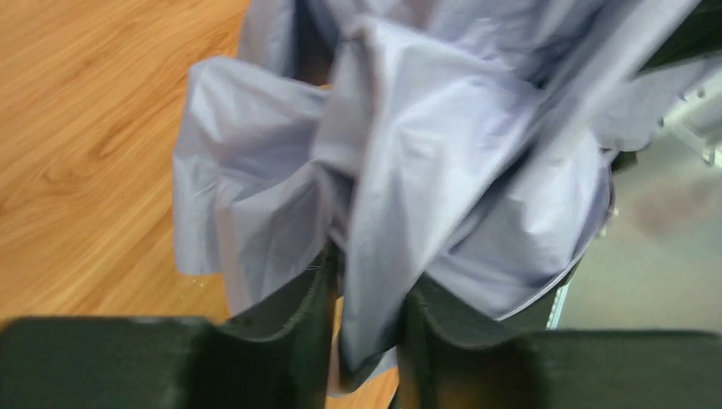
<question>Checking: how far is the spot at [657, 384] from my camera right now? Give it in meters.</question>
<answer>The range from the camera to the spot at [657, 384] is 0.031 metres.</answer>
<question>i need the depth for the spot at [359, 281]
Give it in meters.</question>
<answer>The spot at [359, 281] lies at roughly 0.102 metres from the camera.</answer>
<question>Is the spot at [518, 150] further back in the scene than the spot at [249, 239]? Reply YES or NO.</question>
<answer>NO.</answer>
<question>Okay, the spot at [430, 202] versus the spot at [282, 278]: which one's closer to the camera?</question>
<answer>In the depth comparison of the spot at [430, 202] and the spot at [282, 278], the closer one is the spot at [430, 202].</answer>
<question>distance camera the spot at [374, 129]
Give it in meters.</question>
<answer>The depth of the spot at [374, 129] is 0.093 metres.</answer>
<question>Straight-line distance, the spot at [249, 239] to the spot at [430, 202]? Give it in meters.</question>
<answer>The direct distance between the spot at [249, 239] and the spot at [430, 202] works out to 0.088 metres.</answer>
